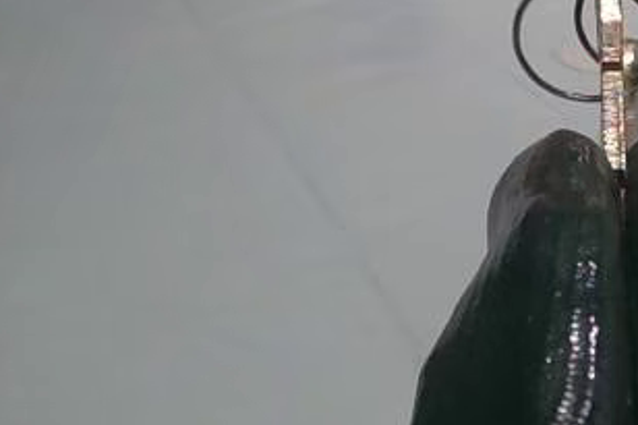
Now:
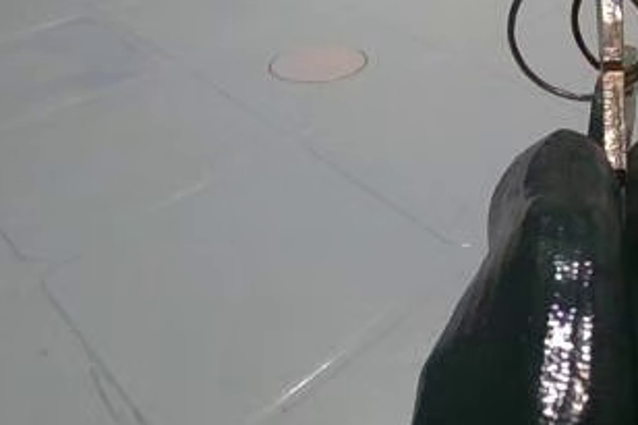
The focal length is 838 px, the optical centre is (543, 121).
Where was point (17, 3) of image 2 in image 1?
out of view
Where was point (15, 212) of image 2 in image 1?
[330, 173]
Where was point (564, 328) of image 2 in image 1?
moved
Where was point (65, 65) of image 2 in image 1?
[361, 32]
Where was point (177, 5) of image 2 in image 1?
out of view
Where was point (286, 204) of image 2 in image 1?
hidden
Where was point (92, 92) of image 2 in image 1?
[388, 61]
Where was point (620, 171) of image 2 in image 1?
on the gripper
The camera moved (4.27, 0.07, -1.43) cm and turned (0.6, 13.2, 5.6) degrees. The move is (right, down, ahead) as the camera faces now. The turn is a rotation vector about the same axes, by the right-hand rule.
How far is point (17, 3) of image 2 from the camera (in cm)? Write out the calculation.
Same point in image 1: out of view, so can't triangulate
Depth: about 48.3 cm
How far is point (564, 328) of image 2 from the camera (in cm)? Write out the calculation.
Same point in image 1: it moved, so can't triangulate
Depth: about 6.3 cm
